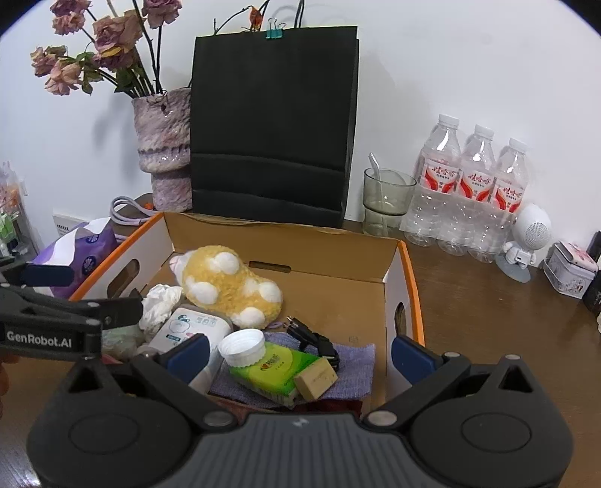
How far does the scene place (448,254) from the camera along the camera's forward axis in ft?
1.440

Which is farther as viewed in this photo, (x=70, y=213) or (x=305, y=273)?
(x=70, y=213)

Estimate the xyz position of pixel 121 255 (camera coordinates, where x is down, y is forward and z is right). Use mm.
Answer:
(-19, 285, -214)

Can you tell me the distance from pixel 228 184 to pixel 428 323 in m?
0.354

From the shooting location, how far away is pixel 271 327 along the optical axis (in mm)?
290

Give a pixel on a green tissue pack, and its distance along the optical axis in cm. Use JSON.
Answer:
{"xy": [274, 370], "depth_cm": 21.2}

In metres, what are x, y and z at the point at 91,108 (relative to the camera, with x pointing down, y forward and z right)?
(-0.463, 0.519, -0.594)

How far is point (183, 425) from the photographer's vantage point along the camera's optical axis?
5.0 centimetres

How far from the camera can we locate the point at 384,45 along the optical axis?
1.043ft

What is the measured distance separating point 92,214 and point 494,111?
113.9 cm

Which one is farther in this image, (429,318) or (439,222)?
(439,222)

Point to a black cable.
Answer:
(311,339)

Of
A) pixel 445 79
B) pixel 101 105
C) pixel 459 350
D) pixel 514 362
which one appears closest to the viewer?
pixel 514 362

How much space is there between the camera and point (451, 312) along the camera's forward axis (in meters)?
0.329

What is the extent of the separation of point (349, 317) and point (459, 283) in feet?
0.656

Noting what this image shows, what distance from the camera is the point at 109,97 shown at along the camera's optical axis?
0.490 metres

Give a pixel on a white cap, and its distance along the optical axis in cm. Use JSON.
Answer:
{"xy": [243, 347], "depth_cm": 22.6}

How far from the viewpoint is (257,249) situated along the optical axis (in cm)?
36.3

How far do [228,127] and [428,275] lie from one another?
0.372 meters

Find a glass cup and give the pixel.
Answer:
(386, 199)

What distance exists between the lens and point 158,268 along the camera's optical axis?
0.361 metres

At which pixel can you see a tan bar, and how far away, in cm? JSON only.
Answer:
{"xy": [315, 379], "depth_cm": 19.3}

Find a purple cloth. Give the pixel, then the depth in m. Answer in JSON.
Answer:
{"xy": [352, 360], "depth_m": 0.252}
